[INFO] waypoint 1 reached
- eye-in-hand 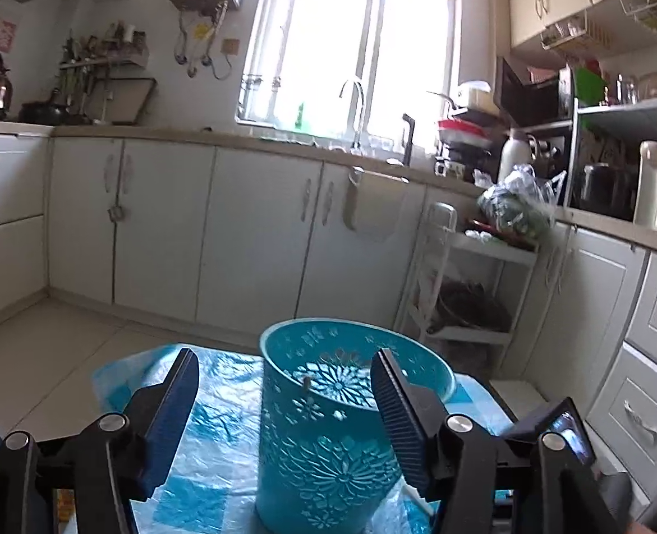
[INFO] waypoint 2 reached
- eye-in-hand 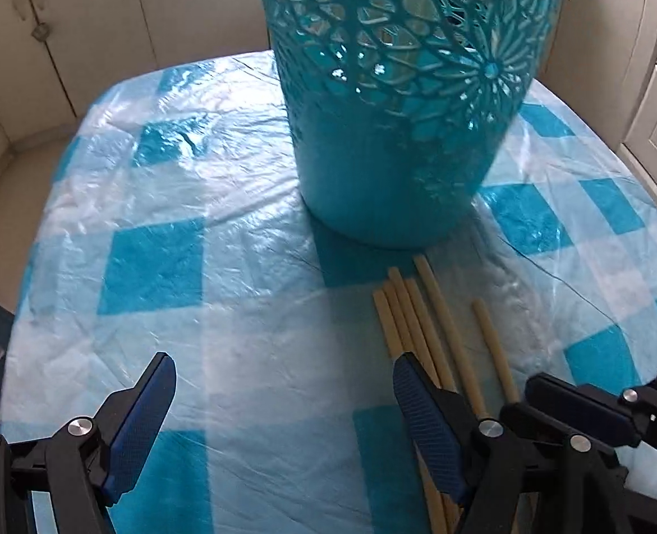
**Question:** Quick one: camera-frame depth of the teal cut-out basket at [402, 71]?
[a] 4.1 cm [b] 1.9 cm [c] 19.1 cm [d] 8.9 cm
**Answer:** d

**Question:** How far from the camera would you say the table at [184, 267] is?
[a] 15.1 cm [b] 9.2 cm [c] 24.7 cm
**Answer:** a

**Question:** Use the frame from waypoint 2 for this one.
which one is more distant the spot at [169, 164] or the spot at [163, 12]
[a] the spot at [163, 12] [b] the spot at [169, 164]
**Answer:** a

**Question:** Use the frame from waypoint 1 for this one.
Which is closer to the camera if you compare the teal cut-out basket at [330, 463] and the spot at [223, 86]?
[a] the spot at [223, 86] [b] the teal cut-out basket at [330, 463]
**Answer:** b

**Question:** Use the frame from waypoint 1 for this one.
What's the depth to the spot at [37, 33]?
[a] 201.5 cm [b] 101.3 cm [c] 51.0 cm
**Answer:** b

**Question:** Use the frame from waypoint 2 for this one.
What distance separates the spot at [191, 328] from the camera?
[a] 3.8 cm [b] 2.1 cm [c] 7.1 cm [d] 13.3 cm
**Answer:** d

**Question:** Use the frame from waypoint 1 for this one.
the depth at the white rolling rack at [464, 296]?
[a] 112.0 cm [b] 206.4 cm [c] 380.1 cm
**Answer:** a

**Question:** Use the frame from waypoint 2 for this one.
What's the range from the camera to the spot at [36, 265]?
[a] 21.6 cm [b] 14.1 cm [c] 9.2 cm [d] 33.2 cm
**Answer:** b

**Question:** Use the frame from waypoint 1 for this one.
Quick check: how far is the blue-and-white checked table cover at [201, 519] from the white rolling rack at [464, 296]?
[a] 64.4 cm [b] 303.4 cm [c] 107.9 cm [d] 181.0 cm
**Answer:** c

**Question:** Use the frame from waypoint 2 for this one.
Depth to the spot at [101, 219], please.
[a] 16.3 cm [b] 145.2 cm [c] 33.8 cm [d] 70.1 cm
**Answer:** a

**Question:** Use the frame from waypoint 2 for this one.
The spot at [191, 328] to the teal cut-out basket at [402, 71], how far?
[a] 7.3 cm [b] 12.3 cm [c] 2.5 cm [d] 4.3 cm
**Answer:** b

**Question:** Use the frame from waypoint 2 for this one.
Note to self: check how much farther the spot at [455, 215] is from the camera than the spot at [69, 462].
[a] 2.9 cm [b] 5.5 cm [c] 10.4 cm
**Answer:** c

